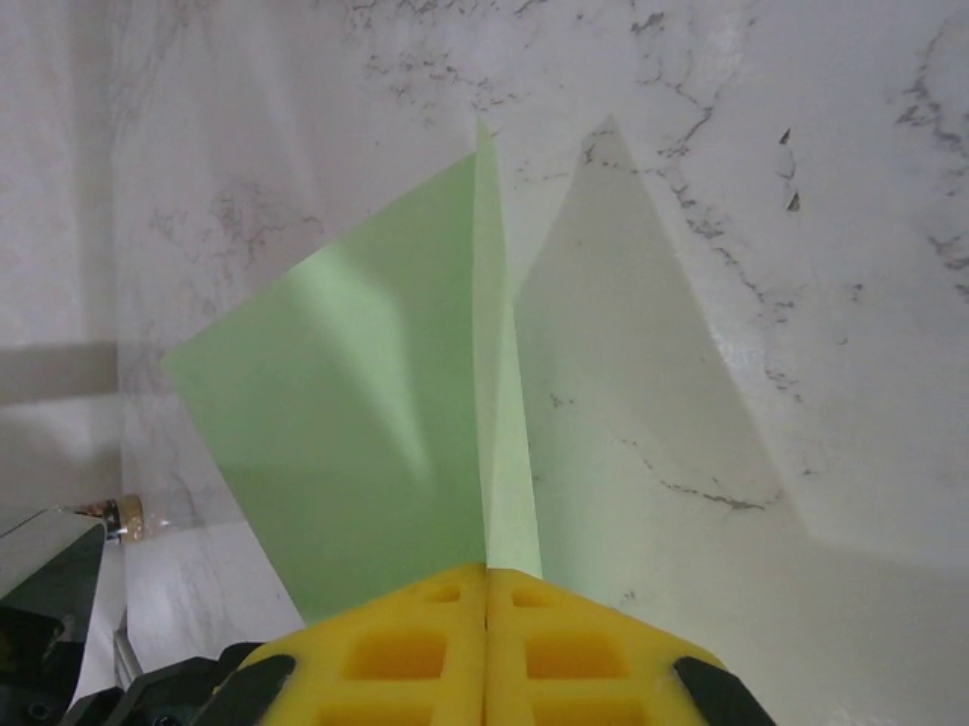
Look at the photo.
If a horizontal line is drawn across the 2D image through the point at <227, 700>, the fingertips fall above it.
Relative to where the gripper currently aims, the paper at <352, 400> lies 28 millimetres left and 15 millimetres up.
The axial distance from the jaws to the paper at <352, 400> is 38 millimetres.
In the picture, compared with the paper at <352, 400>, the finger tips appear lower.
